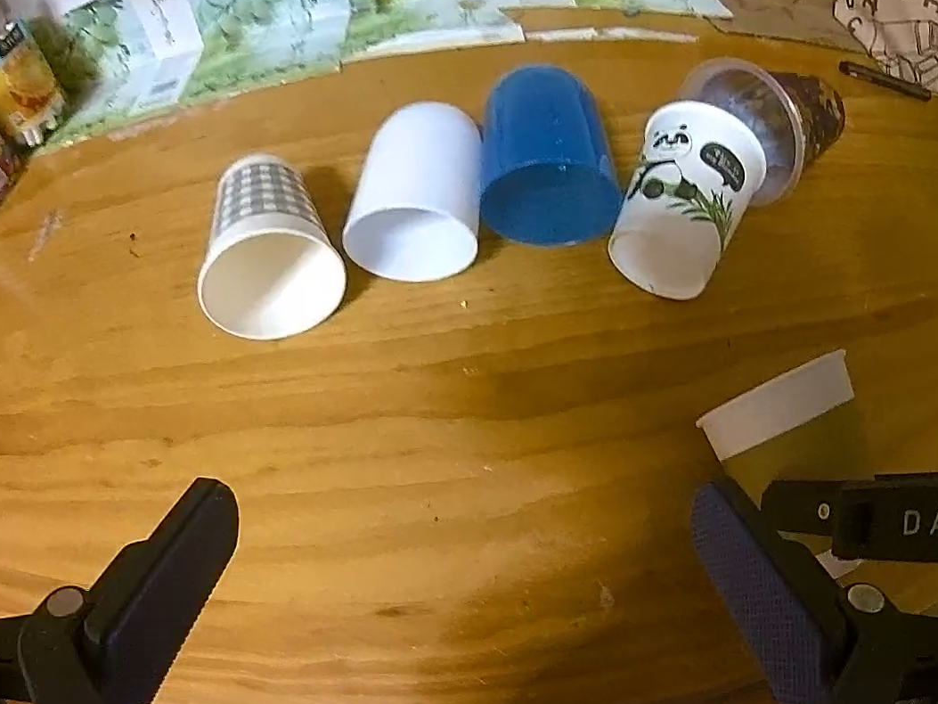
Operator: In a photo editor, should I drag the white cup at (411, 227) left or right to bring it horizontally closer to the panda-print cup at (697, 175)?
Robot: Right
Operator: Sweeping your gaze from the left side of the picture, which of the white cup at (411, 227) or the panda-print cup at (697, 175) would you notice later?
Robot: The panda-print cup
